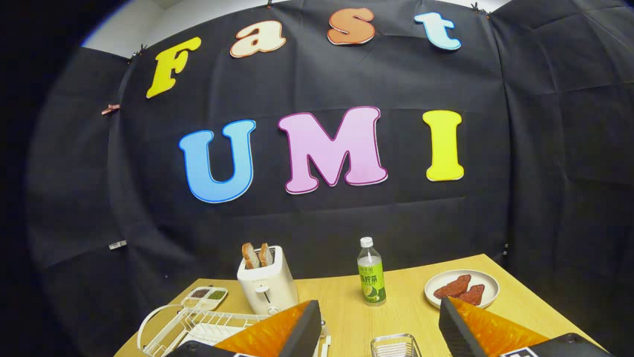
**What's the distance from my viewpoint to the table near (412, 300)?**
0.496 m

**Which is the more faraway one, the green-labelled bottle near (370, 271) or the spot at pixel (422, 133)?**
the spot at pixel (422, 133)

**Tell me the distance from the viewpoint to the spot at pixel (349, 331).**
0.429 m

**Work out which of the spot at pixel (237, 280) and the toaster near (266, 283) is closer to the camera.**
the toaster near (266, 283)

**Does the camera see the spot at pixel (509, 249) from a shorter distance than the spot at pixel (527, 141)? Return a boolean.**
false

**The spot at pixel (197, 95) is how far from the camera?**
0.811 m

**How far from the camera would you say the spot at pixel (375, 99) is?**
0.781 m

**Please give distance of the table near (412, 300) from the green-labelled bottle near (370, 271).**
0.154 m

